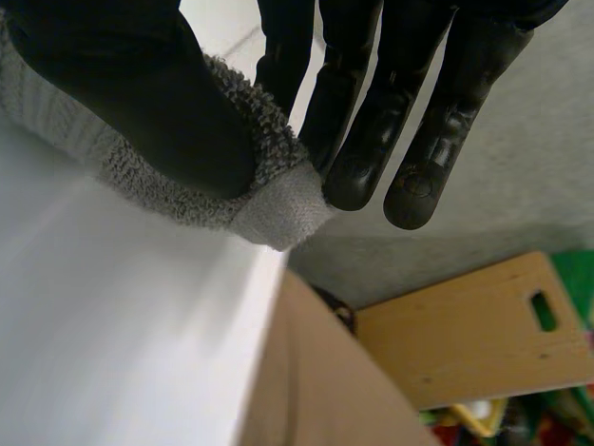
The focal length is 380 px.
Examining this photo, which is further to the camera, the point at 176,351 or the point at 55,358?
the point at 176,351

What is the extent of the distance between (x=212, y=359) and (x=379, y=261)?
756 millimetres

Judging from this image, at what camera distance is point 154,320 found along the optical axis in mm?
198

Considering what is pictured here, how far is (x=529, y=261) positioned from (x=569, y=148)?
10.54 inches

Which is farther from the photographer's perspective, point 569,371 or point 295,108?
point 569,371

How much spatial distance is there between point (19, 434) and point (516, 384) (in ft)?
2.696

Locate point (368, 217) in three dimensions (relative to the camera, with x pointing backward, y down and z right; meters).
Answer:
(-0.837, -0.013, 0.158)

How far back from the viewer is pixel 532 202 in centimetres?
73.7

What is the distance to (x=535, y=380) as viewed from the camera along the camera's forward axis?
70.7 cm

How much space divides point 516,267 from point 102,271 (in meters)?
0.862

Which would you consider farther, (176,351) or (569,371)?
(569,371)

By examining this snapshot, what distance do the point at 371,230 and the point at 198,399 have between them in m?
0.696

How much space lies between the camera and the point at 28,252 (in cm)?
15.6

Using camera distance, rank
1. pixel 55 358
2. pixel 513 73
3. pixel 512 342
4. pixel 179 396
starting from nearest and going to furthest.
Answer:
1. pixel 55 358
2. pixel 179 396
3. pixel 513 73
4. pixel 512 342

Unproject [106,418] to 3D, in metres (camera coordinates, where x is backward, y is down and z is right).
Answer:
(-0.169, 0.089, -0.086)

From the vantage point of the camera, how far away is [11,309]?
0.486 feet

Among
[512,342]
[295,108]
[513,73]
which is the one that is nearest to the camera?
[295,108]

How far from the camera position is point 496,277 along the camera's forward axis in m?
0.836

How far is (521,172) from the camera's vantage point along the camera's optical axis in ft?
2.291

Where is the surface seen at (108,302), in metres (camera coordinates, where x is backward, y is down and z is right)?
(-0.180, 0.039, -0.091)

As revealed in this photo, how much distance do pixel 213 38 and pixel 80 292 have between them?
0.250 meters

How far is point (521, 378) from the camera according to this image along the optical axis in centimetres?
72.3

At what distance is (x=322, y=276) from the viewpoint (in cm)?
102.7
